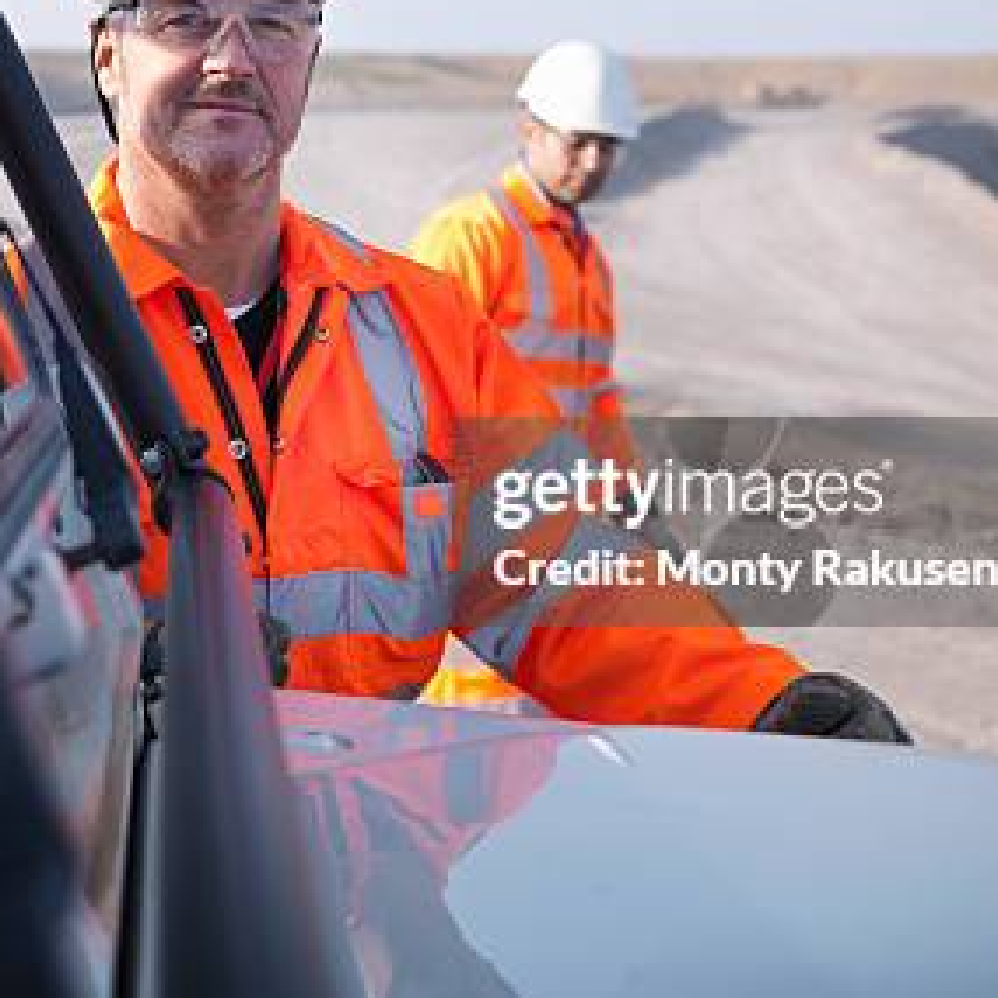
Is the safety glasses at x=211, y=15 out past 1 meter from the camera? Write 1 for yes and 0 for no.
1
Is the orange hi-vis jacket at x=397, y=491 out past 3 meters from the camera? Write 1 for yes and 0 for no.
0
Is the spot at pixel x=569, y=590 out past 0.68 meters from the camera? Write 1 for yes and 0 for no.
1
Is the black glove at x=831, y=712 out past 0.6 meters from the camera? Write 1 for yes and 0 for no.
1
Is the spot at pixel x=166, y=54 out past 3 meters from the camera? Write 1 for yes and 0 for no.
0
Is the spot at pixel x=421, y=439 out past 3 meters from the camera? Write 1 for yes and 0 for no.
0
